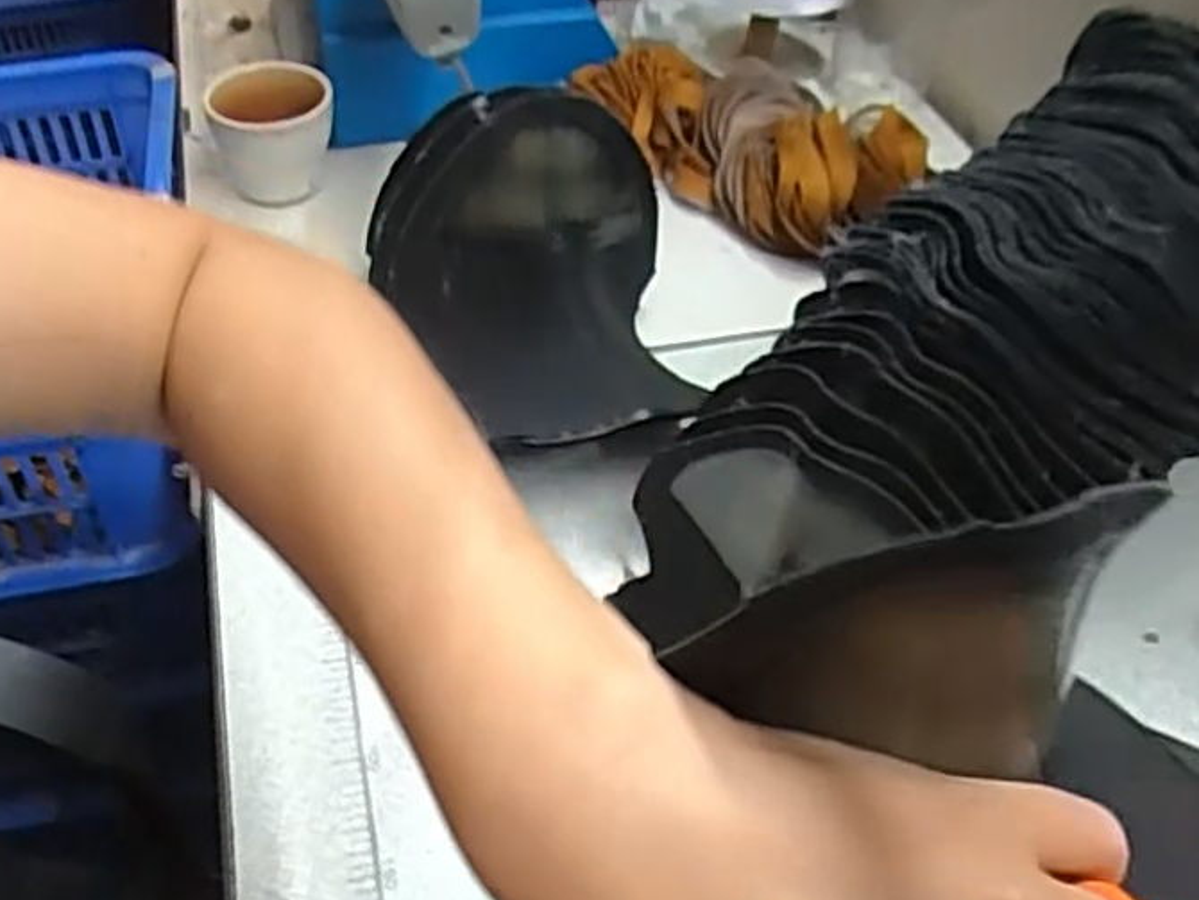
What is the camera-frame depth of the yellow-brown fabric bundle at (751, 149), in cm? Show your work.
Edge pixels: (573, 75), (913, 185)
Physical span parallel to the image plane ~ 23.6 cm
Apparent span = sqrt((913 - 573)**2 + (185 - 75)**2) = 357 px
Focal length ~ 1150 px
Distance = focal length * physical span / apparent span = 1150 * 23.6 / 357 = 76.0 cm
